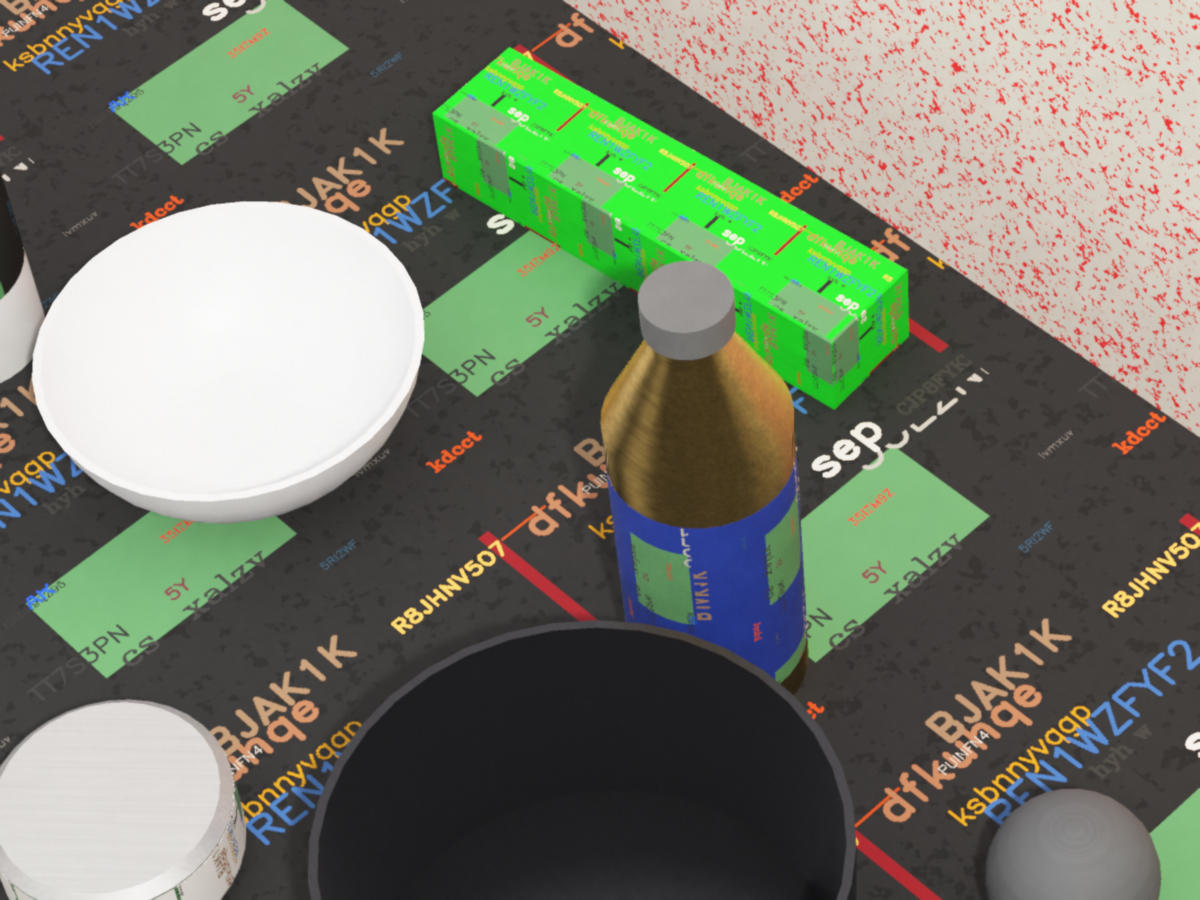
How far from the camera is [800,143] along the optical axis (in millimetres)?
1622

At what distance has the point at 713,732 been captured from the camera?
1.157m

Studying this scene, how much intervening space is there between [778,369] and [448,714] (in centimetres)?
23.6

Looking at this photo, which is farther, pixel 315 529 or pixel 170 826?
pixel 315 529

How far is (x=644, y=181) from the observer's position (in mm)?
1332

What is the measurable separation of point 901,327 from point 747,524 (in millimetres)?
205

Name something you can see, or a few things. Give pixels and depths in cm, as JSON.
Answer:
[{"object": "bottle", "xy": [706, 478], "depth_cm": 111.2}, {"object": "box", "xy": [670, 214], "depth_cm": 132.0}]

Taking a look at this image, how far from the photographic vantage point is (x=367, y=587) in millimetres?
1269

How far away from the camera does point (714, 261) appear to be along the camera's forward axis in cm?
130.3

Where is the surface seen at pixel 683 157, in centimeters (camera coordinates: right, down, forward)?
(3.2, -11.2, 133.9)

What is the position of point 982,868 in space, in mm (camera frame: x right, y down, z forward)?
(128, 140, 1173)

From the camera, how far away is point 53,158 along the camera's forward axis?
1421 mm

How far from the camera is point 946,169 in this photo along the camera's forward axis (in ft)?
5.046

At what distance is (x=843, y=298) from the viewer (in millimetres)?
1287

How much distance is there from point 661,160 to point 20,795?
35.3 centimetres

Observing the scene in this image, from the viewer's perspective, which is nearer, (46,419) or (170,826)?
(170,826)

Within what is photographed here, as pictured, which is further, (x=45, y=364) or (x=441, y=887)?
(x=45, y=364)

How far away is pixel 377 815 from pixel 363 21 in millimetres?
435
